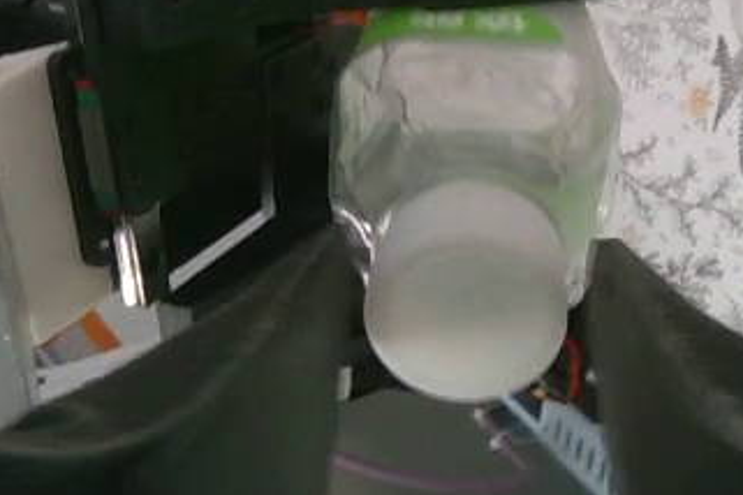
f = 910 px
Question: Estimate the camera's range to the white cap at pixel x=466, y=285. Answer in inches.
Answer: ~5.4 in

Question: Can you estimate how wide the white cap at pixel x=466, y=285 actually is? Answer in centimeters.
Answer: ~3.0 cm

